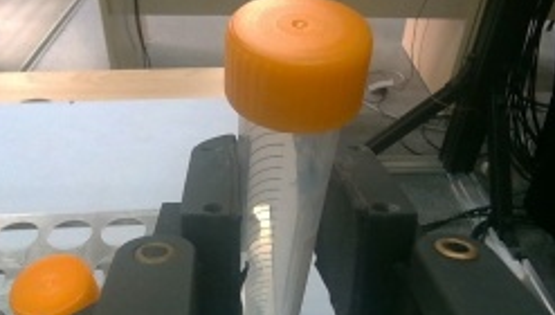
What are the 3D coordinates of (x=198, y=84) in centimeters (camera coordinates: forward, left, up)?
(51.1, 8.3, 7.6)

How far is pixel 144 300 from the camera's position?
6.1cm

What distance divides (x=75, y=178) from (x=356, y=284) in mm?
313

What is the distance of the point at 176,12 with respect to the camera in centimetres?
154.7

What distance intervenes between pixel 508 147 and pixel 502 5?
0.368 m

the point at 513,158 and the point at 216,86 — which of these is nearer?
the point at 216,86

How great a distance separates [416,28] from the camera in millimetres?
2115

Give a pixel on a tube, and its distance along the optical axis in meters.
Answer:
(277, 239), 0.086 meters

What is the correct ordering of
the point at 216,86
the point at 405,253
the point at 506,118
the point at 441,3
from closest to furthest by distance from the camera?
the point at 405,253 → the point at 216,86 → the point at 506,118 → the point at 441,3

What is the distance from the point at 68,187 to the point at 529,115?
1.448m

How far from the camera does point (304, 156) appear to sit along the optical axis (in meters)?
0.074

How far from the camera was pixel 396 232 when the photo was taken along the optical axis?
3.06 inches

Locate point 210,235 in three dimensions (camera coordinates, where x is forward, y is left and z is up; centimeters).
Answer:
(7.6, 1.1, -1.2)

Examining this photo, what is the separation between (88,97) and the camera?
1.586 ft

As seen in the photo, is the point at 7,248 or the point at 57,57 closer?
the point at 7,248

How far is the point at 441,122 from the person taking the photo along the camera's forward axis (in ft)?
5.742

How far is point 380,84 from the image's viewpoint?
199.6 centimetres

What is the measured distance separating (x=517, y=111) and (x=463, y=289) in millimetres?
1486
